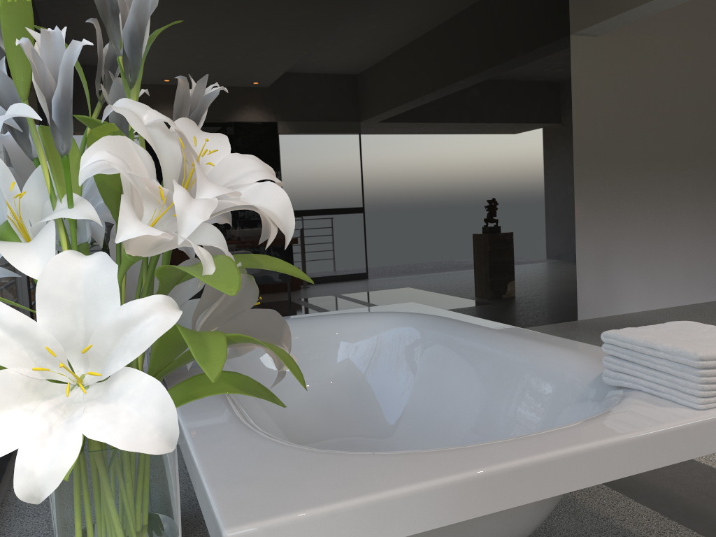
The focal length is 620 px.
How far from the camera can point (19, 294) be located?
16.5 feet

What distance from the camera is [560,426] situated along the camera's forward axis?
1.31 m

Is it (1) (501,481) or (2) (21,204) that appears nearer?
(2) (21,204)

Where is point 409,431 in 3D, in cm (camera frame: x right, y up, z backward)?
(21, -69, -252)

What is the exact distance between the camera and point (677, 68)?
542cm

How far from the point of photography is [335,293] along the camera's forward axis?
4324mm

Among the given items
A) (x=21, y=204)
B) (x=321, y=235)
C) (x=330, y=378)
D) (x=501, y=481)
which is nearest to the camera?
(x=21, y=204)

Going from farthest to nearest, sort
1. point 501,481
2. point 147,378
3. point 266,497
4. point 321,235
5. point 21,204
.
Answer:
point 321,235, point 501,481, point 266,497, point 21,204, point 147,378

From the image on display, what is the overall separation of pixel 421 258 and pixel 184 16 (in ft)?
7.44

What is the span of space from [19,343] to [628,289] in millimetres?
5466

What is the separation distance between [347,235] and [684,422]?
10.4ft

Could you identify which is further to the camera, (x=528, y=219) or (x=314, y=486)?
(x=528, y=219)

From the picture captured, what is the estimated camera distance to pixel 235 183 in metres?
0.67

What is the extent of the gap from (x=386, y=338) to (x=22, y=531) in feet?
5.13

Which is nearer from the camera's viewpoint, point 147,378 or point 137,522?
point 147,378

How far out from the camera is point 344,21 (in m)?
4.24

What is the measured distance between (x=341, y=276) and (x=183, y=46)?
1802mm

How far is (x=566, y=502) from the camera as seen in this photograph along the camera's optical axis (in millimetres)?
2022

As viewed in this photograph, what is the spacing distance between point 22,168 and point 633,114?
539 cm

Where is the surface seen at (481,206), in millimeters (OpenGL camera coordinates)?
(942, 425, -4732)

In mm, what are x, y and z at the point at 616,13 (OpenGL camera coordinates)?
(1881, 1810, -4514)

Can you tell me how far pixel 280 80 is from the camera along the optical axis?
13.4 feet

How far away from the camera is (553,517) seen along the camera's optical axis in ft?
6.35
